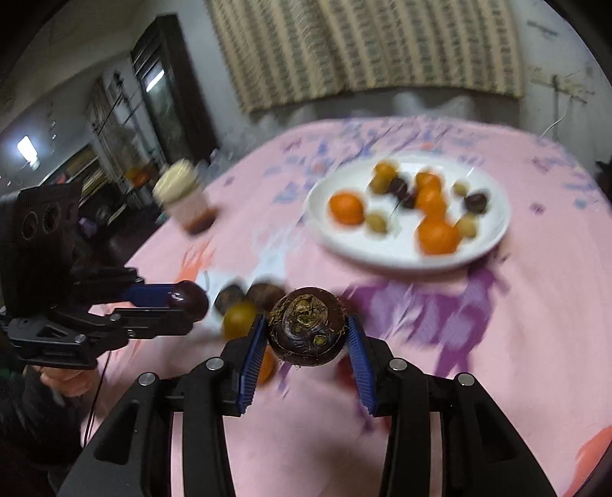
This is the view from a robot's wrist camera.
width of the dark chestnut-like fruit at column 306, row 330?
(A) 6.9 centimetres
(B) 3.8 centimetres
B
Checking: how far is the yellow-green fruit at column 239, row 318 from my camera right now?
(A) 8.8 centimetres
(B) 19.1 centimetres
B
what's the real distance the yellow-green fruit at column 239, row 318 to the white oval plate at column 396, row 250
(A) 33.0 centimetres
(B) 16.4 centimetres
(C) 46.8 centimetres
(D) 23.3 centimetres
B
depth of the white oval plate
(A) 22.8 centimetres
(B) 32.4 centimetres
A
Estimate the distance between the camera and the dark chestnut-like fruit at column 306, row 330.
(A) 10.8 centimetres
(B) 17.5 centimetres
A
